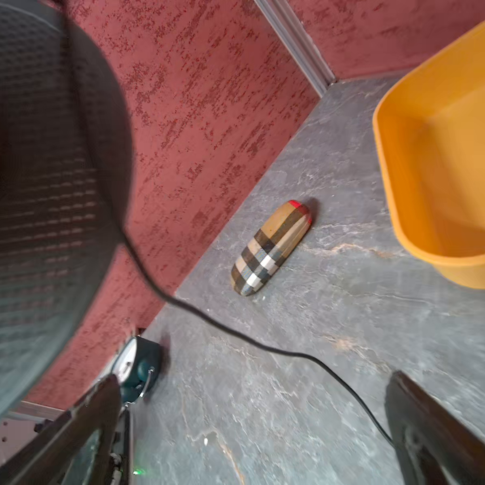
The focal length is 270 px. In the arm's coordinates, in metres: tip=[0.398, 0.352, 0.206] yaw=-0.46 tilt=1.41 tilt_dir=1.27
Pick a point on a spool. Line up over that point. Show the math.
Spool: pixel (34, 209)
Where the gripper would land: (437, 484)
Gap right in the image: about -0.025 m
Gap up in the image: about 0.040 m
Image right, in the arm's axes = (cos(yaw), sin(yaw)) = (cos(-0.46), sin(-0.46)) = (0.896, -0.444)
Image up, in the arm's axes = (-sin(yaw), cos(yaw)) = (0.444, 0.896)
Move = gap right * image right + gap up * image up = -0.025 * (0.896, -0.444) + 0.040 * (0.444, 0.896) = (-0.005, 0.047) m
Target = tip + move = (0.398, 0.352) + (-0.005, 0.047) = (0.393, 0.399) m
Distance to move = sqrt((-0.005)^2 + 0.047^2) = 0.047 m
Already lined up (within 0.02 m)? 0.047 >= 0.02, so no
